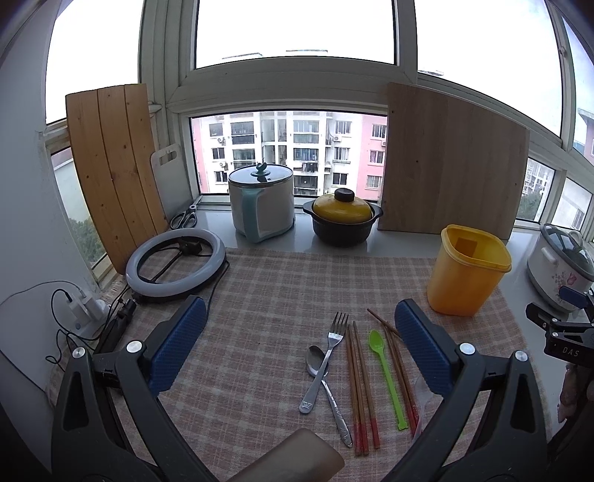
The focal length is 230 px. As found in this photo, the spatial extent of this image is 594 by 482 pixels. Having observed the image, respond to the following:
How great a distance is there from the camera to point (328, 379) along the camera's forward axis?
278mm

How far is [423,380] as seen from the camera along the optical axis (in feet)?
0.835

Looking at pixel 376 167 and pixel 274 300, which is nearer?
pixel 274 300

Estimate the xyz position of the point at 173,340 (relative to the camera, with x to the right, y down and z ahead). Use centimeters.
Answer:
(-5.0, 4.3, 7.5)

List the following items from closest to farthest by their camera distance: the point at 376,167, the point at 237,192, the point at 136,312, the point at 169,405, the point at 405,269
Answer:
the point at 169,405 < the point at 136,312 < the point at 405,269 < the point at 237,192 < the point at 376,167

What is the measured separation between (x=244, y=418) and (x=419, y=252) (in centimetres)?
53.1

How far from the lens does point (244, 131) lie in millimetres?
658

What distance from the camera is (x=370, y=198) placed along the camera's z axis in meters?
0.730

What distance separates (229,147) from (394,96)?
520 millimetres

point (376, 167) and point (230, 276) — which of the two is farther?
point (376, 167)

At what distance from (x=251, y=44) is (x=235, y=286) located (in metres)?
0.645

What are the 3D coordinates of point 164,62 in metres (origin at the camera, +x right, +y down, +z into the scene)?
(-0.416, -0.534, 0.465)

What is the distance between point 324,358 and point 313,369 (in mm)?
24

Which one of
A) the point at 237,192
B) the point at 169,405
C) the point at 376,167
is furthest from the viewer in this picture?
the point at 376,167

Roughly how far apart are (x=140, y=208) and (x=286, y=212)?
395mm

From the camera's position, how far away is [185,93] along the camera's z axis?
529mm

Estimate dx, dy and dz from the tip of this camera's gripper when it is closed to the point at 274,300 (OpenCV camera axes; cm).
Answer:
(-4.4, 8.9, 28.0)

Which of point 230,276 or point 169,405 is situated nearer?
point 169,405

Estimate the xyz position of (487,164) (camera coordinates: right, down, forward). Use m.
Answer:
(0.571, -0.208, 0.489)

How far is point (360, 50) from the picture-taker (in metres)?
0.456

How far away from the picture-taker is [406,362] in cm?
29.0

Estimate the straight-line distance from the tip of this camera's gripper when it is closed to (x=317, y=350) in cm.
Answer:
22.8

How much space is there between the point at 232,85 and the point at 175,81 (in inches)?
7.71

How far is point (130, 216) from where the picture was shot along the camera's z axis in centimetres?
46.0

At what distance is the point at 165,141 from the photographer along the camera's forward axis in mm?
598

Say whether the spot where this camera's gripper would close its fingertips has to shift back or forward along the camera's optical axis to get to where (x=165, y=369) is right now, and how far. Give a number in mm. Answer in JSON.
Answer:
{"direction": "back", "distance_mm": 65}

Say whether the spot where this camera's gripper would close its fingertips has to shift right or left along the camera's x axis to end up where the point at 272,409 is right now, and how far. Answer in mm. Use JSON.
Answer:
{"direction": "left", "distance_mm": 34}
